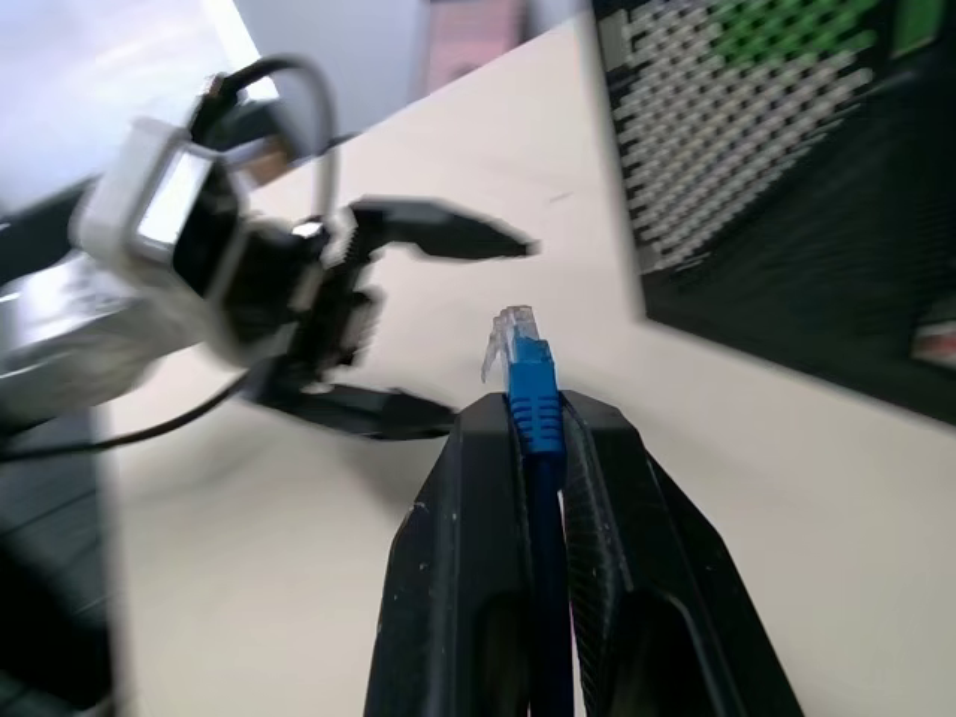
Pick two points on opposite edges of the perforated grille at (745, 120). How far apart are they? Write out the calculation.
Physical size: about 9.2 cm
Opposite edges: (619, 141), (852, 104)
Size in pixels = sqrt((852 - 619)^2 + (141 - 104)^2) = 236 px
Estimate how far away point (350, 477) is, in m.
0.290
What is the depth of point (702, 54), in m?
0.211
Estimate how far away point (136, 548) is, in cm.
31.1
